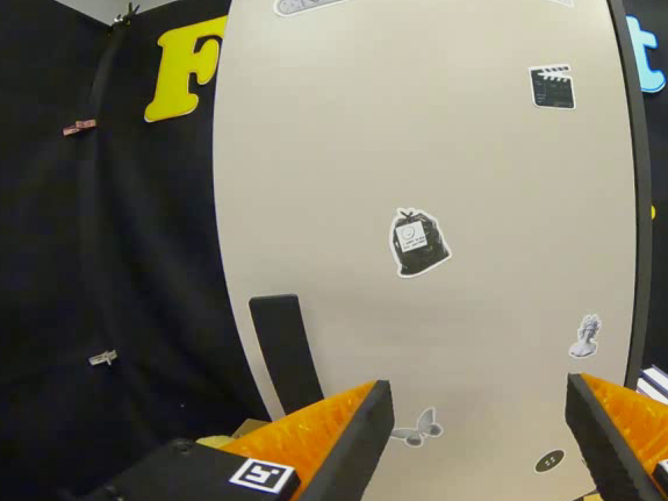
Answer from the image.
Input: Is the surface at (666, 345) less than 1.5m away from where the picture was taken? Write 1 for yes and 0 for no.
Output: 1
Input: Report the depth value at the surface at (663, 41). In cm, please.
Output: 57.2cm.
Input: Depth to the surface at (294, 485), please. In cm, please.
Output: Looks like 8.4cm.
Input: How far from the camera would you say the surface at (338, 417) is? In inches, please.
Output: The surface at (338, 417) sits about 5.1in away.
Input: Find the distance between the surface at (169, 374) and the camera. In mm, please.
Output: Somewhere near 915mm.
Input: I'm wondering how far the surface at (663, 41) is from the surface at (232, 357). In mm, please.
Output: Roughly 1484mm in a straight line.
